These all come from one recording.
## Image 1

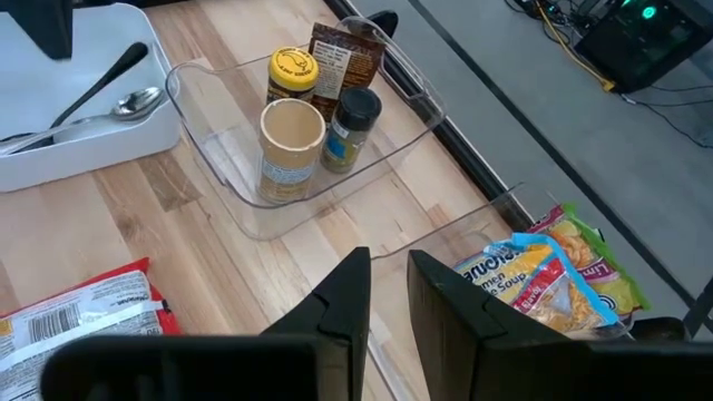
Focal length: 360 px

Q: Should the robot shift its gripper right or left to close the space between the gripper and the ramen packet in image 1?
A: right
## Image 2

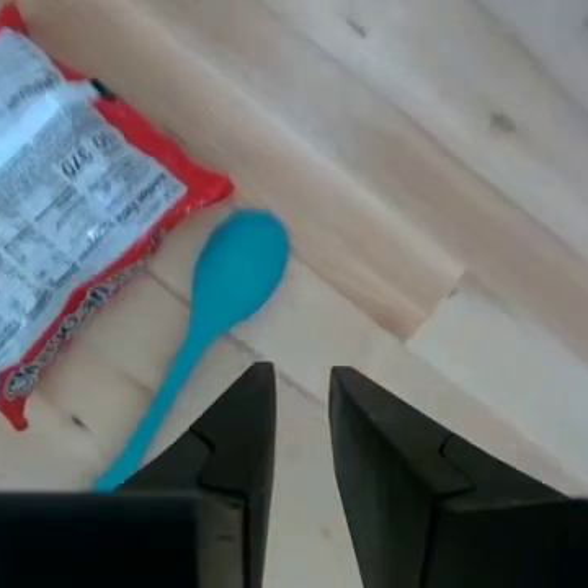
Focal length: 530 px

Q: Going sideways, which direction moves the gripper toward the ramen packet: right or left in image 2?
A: left
